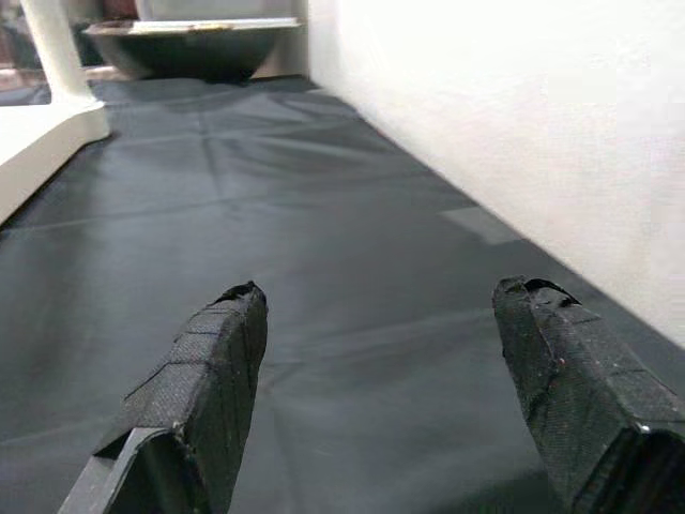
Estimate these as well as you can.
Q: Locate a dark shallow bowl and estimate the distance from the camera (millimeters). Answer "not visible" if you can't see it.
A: (187, 45), 850 millimeters
